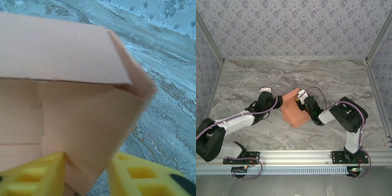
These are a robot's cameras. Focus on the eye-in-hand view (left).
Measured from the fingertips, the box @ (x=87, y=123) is 0.038 metres away.
